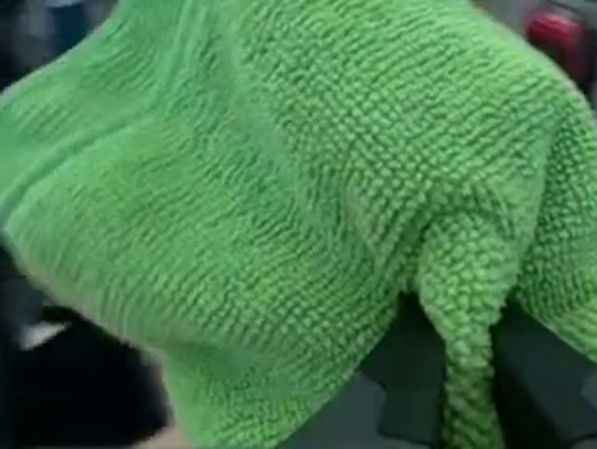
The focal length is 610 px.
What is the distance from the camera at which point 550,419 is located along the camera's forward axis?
2.58 inches

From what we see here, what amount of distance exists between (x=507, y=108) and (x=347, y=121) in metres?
0.025

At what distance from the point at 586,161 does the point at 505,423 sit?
0.046 metres

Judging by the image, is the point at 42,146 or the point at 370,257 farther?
the point at 42,146

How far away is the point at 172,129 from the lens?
0.119 m

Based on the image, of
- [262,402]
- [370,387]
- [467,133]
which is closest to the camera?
[370,387]

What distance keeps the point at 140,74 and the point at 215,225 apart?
3.6 centimetres

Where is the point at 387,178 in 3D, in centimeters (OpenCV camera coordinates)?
(1.4, -0.7, 9.3)

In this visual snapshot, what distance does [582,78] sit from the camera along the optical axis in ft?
8.696

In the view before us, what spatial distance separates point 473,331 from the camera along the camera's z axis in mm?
84

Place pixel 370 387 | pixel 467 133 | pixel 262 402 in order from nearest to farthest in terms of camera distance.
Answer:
pixel 370 387, pixel 467 133, pixel 262 402

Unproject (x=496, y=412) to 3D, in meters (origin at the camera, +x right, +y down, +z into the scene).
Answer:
(0.028, 0.026, 0.082)

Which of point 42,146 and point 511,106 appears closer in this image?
point 511,106

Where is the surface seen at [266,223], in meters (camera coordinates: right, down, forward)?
(-0.005, 0.000, 0.107)

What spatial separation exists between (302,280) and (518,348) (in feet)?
0.123

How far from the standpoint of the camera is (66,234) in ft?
0.393

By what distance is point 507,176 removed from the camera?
9.0 cm

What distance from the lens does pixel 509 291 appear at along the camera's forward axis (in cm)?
9.5

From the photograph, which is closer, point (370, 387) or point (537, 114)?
point (370, 387)

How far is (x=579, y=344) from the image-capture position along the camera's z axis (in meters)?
0.092

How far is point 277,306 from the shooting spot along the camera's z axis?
103mm

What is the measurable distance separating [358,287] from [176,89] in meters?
0.052
